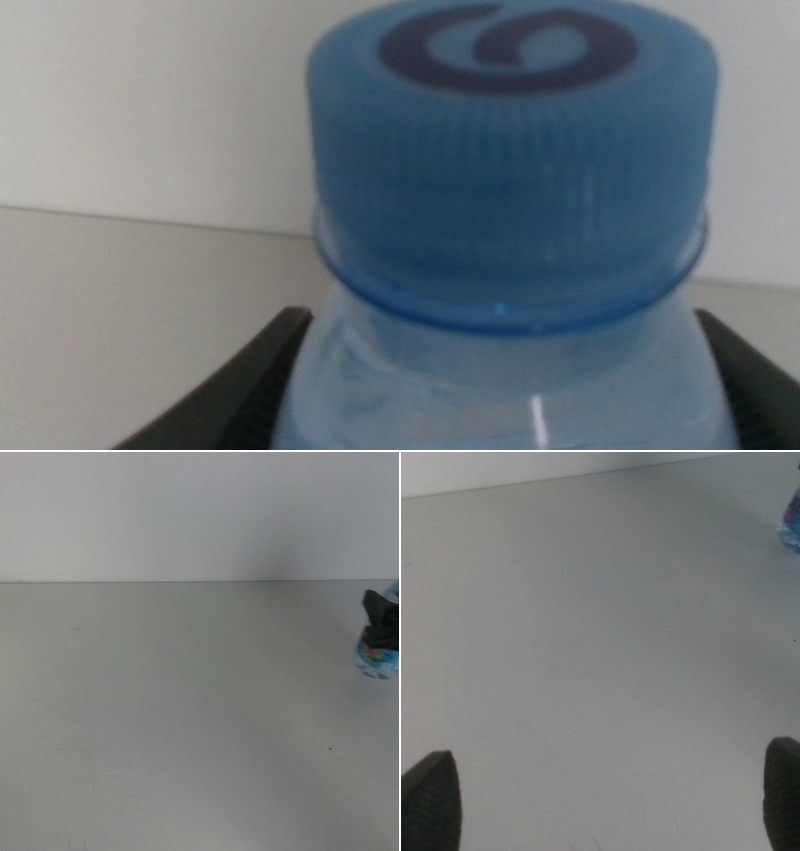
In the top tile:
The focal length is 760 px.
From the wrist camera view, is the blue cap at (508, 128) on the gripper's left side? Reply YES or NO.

NO

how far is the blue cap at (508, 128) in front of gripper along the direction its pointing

225 mm

